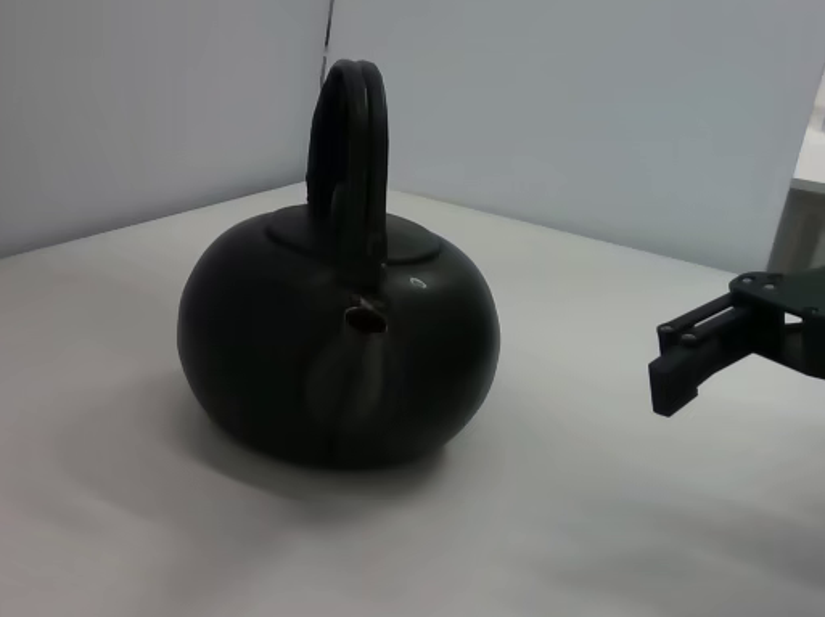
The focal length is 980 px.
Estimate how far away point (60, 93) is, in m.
0.599
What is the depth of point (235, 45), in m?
0.743
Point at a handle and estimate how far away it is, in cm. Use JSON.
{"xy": [349, 122], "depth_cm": 35.2}
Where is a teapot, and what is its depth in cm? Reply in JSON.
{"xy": [338, 336], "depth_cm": 35.0}
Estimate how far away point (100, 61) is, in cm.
62.1
